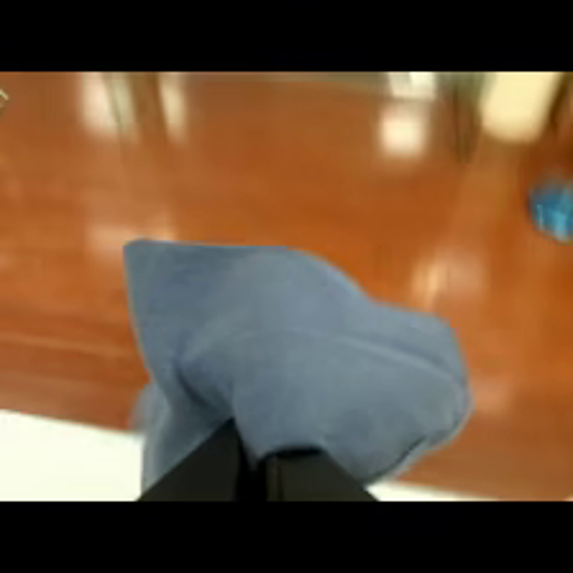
Report the depth value at the spot at 16,469. Answer: about 64.6 centimeters
